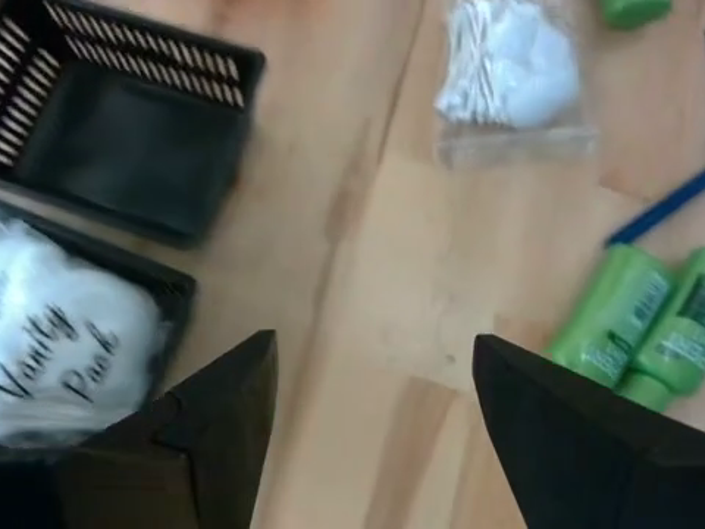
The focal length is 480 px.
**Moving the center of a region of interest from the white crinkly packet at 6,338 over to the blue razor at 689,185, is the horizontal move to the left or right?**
Right.

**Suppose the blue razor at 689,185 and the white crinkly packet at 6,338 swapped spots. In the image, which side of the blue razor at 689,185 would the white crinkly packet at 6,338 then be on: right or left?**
Right.

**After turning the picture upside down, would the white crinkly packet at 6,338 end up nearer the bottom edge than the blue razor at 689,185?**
No.

